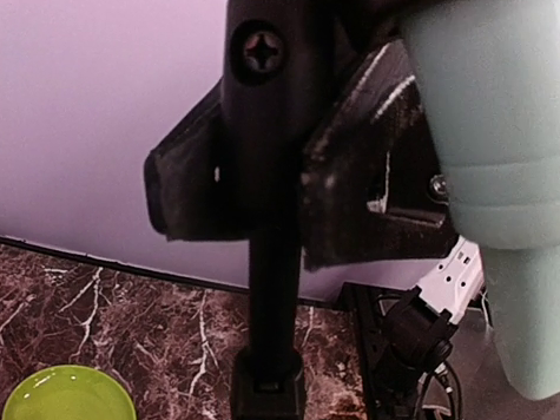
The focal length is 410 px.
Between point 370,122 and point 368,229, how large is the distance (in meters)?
0.02

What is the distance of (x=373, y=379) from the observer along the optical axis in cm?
50.1

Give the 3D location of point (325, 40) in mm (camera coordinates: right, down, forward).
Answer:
(8, -29, 64)

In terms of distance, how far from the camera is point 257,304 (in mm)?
89

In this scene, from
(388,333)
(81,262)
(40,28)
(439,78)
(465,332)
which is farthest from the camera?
(465,332)

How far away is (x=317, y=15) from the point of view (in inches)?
2.47

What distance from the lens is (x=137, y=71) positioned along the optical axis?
536 mm

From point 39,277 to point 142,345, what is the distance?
0.21 metres

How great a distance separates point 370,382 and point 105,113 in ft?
1.79

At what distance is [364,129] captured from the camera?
0.06 metres

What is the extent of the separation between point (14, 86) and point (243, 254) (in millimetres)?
480

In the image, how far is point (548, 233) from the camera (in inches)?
1.94

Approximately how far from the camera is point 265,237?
79 mm

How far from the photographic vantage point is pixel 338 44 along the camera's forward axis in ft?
0.22

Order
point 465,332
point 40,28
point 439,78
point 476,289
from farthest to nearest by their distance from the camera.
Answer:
1. point 465,332
2. point 40,28
3. point 476,289
4. point 439,78

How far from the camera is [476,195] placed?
5.4 cm

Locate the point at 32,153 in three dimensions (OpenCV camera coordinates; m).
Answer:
(-0.416, -0.100, 0.591)

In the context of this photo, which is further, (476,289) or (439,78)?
(476,289)

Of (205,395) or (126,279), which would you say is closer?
(205,395)

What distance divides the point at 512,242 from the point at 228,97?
0.171ft

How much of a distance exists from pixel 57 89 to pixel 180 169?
0.60 meters

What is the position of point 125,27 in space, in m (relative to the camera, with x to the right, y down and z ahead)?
(-0.215, -0.261, 0.506)

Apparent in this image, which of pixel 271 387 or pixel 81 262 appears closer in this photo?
pixel 271 387
